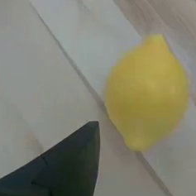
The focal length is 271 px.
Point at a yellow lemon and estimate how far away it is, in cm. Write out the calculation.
Location: (146, 91)
Edges: (123, 56), (171, 132)
Apparent span = sqrt((171 - 123)^2 + (132 - 56)^2) = 90 px
Real span ≈ 4.6 cm
Depth = focal length * real span / apparent span = 271 * 4.6 / 90 = 13.9 cm
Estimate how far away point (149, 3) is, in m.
0.176
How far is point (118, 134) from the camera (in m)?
0.160
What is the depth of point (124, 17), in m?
0.174
